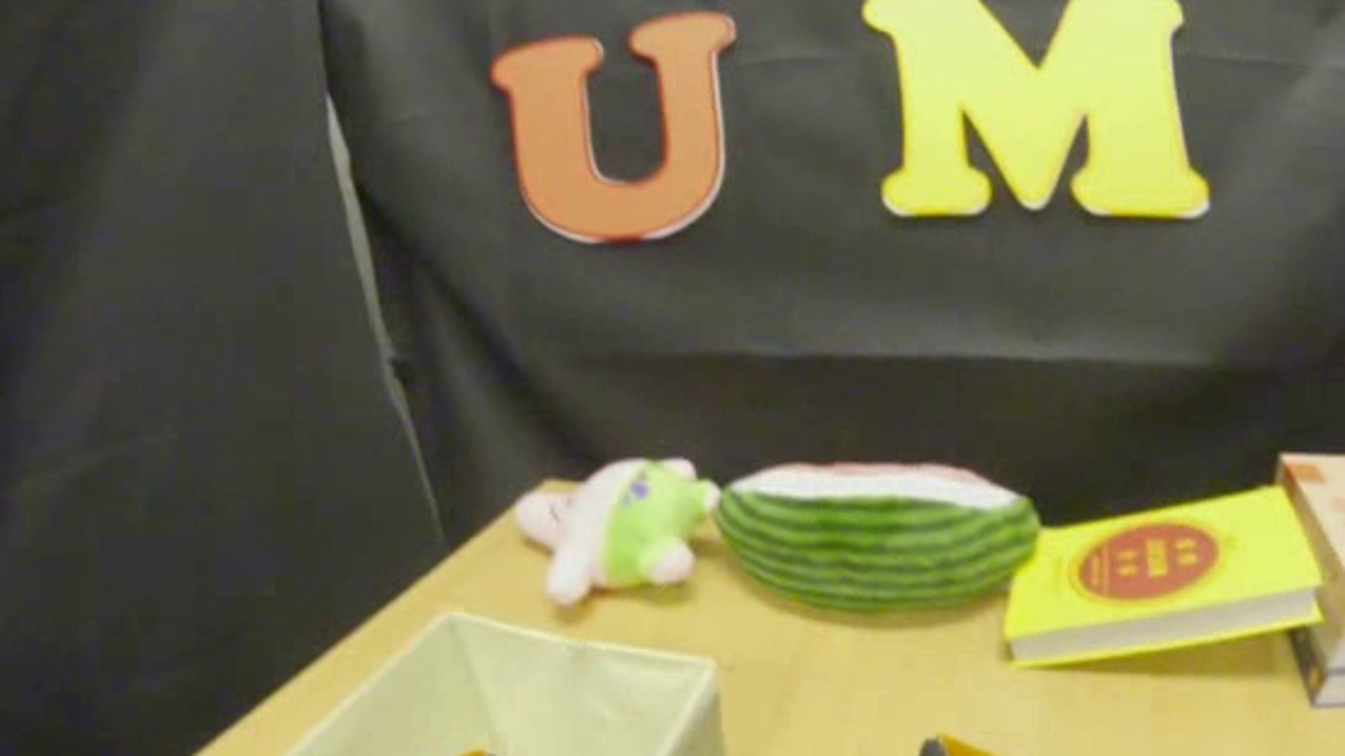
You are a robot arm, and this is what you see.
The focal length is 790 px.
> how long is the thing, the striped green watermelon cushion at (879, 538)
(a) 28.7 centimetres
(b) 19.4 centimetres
a
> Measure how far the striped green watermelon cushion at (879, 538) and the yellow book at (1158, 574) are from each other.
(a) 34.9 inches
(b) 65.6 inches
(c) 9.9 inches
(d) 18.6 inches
c
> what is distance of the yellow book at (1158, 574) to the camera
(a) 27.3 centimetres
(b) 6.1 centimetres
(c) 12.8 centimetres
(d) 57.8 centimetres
d
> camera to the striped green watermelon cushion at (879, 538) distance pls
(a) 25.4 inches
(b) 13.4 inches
a
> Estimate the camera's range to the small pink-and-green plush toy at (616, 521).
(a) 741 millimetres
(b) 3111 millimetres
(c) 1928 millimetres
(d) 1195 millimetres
a
